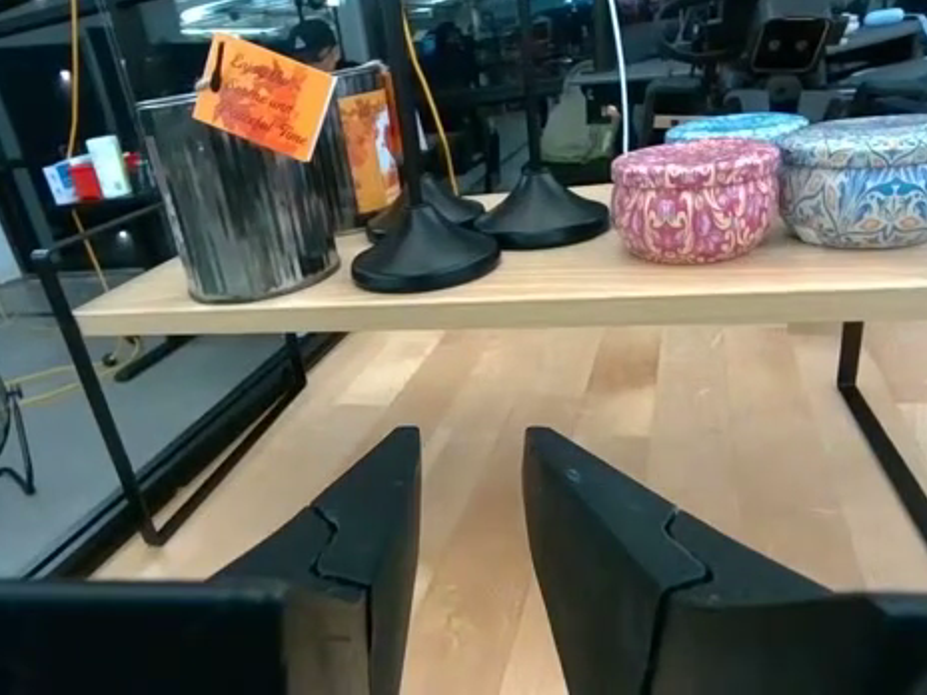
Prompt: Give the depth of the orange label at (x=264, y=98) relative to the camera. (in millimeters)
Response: 260 millimeters, roughly.

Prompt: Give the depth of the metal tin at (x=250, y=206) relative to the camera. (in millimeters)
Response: 285 millimeters, roughly.

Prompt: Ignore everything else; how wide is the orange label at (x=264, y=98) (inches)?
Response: 1.9 inches, roughly.

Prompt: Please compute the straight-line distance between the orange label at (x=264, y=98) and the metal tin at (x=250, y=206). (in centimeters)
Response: 4.7 centimeters or so.

